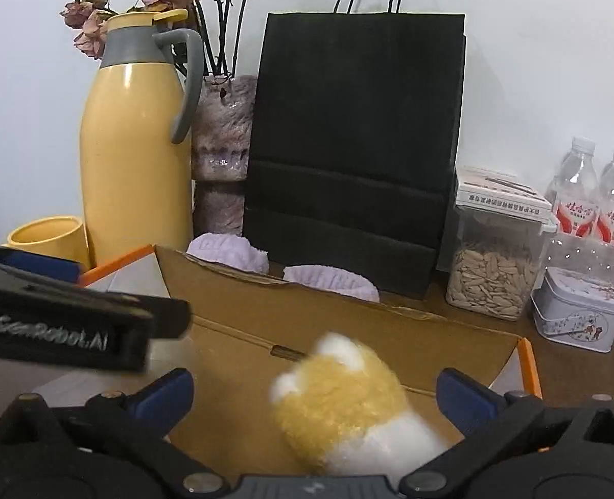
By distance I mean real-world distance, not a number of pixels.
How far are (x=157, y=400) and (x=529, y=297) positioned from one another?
0.412 m

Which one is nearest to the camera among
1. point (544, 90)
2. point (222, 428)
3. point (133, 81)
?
point (222, 428)

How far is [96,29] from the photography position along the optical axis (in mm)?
387

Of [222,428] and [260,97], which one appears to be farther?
[260,97]

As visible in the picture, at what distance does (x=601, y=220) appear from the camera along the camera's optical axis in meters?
0.370

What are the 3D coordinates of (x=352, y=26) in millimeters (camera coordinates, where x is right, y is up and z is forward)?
(51, 260, 387)

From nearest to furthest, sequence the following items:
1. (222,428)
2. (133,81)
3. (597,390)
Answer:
(222,428)
(597,390)
(133,81)

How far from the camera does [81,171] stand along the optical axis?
387mm

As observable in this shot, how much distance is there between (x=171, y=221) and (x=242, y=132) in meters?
0.158

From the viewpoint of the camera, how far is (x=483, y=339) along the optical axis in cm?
24.3

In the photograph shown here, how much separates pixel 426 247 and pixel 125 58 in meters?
0.400

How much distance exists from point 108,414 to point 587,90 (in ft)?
1.863

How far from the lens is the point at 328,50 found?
1.337 feet

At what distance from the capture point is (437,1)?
42.1 centimetres

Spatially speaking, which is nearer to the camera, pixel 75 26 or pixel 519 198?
pixel 519 198

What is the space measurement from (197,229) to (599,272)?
559mm

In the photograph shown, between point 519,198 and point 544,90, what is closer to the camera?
point 519,198

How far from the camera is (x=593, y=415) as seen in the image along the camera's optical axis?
0.214 feet

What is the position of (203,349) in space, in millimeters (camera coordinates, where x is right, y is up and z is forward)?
(-90, -85, 312)

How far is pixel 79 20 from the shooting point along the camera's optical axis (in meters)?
0.467

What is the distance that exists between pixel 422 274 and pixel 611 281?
267 mm

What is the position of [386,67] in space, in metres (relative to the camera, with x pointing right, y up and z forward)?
(0.086, 0.202, 0.381)

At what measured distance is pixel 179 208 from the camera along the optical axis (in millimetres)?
428
